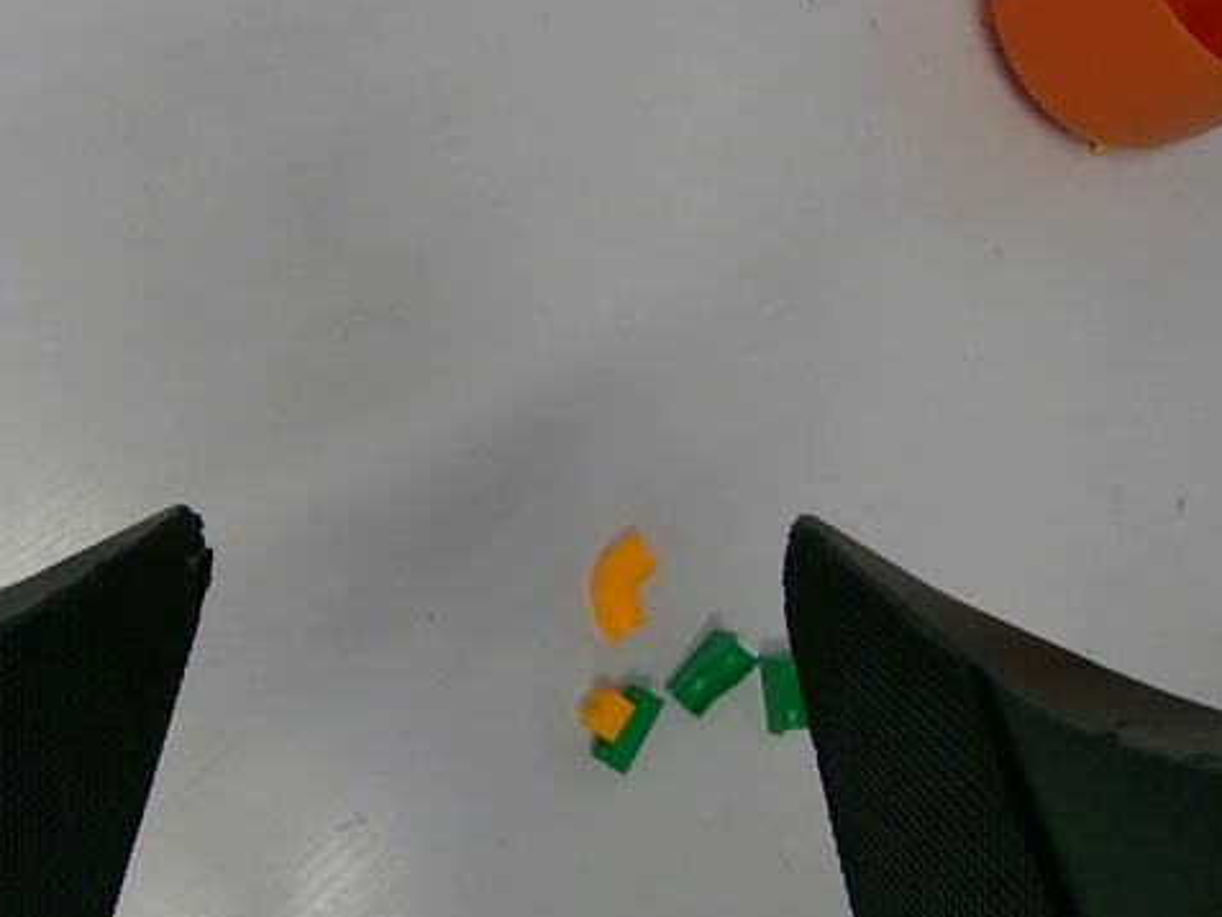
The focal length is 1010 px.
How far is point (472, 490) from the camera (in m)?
0.386
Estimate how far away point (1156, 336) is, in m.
0.501
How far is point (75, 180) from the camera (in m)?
0.359
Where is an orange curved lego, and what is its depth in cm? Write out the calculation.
Pixel: (626, 562)
Edge pixels: (611, 642), (632, 531)
Size in the image = √((632 − 611)² + (642 − 531)²) = 113 px
True size ≈ 4.4 cm
Depth = focal length × true size ÷ size in the image = 1010 × 4.4 ÷ 113 = 39.3 cm
